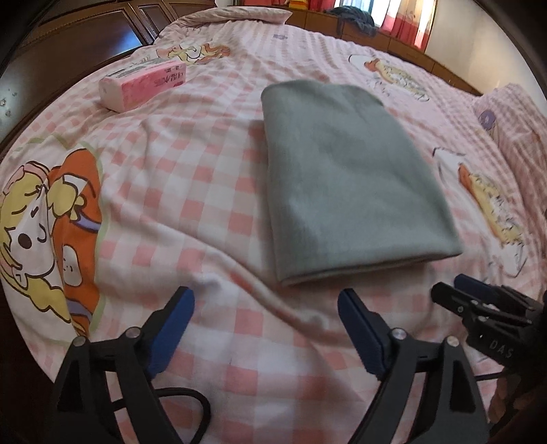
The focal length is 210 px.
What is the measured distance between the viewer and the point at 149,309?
12.2 centimetres

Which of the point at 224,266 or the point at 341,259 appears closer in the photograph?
the point at 341,259

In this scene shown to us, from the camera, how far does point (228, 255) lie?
138mm

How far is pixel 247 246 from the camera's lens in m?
0.14

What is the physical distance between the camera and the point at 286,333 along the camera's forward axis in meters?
0.12

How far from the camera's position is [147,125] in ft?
0.65

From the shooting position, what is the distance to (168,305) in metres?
0.09

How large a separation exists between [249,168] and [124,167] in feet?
0.41

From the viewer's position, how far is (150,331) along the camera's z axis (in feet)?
0.23

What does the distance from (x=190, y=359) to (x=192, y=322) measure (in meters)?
0.02

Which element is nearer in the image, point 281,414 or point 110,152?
point 281,414

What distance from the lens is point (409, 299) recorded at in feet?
0.44

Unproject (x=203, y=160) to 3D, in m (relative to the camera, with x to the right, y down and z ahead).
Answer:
(-0.055, -0.066, 0.174)

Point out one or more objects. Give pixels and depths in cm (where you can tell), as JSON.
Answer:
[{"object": "pink checked bed sheet", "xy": [191, 205], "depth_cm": 15.2}, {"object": "pink tissue pack", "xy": [144, 85], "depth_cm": 22.5}, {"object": "checked pillow", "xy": [520, 123]}]

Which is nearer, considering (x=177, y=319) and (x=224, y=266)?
(x=177, y=319)

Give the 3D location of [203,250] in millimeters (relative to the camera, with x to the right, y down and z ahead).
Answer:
(-41, 12, 137)

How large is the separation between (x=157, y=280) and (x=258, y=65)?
45.3cm

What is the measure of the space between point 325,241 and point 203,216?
8.8cm
